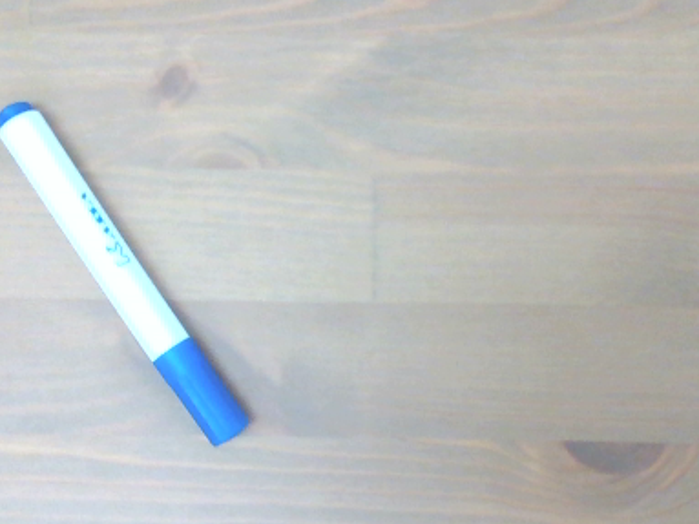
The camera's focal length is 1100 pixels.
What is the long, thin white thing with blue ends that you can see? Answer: a marker pen
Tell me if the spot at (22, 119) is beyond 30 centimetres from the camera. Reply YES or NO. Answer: YES
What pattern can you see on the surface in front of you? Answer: It has a wood grain pattern with a few darker knots.
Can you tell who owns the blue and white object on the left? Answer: No, I can't tell who owns it from this photo.
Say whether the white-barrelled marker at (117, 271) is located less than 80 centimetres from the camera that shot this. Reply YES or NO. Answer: YES
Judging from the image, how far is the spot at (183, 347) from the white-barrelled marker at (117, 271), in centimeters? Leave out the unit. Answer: 3.3
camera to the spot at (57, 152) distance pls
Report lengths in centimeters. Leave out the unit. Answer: 36.9
